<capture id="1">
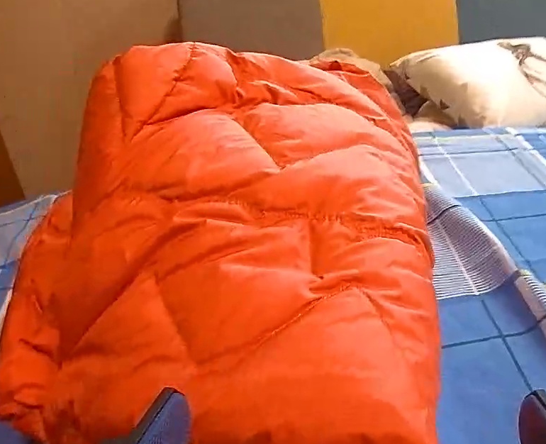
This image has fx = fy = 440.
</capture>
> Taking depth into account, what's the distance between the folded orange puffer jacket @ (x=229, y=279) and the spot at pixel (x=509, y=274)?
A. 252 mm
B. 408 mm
A
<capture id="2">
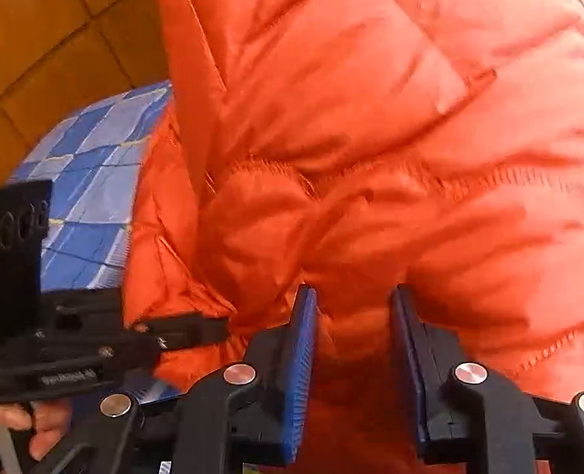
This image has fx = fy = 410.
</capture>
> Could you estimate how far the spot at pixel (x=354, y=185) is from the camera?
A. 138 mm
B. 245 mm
A
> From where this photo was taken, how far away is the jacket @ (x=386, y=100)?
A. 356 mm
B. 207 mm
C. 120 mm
C
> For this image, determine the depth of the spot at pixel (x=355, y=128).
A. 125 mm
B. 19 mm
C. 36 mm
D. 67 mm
A
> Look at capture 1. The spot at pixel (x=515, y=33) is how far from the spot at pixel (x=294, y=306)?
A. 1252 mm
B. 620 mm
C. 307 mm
A
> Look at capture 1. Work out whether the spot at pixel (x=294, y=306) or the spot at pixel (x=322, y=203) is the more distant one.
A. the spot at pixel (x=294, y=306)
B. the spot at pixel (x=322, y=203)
B
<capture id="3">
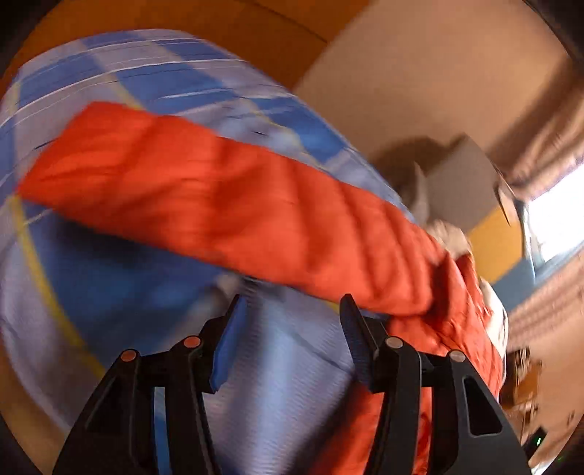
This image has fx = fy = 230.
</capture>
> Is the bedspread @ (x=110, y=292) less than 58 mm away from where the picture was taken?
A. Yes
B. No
B
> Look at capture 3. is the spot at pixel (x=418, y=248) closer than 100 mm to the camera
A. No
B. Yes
A
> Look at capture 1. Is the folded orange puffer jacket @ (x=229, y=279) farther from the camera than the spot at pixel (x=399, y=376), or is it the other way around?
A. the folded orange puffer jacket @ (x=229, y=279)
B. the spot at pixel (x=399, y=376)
A
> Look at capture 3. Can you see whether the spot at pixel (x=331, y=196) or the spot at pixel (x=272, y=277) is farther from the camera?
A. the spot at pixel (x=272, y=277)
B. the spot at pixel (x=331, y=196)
B
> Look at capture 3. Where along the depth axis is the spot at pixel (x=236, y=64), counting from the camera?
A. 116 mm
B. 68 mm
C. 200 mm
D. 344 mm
D
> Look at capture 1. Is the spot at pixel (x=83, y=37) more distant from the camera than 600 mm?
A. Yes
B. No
A
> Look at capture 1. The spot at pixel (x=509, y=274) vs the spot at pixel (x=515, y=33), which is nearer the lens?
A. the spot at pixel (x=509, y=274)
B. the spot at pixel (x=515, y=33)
A
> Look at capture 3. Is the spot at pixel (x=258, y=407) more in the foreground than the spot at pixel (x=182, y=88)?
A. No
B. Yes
B
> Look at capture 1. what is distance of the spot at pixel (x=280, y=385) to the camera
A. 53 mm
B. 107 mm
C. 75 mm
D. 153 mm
D
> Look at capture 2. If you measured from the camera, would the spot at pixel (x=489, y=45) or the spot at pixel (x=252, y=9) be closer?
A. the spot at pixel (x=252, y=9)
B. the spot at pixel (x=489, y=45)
B
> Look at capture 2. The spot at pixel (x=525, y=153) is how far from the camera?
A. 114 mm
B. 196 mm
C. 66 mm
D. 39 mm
A
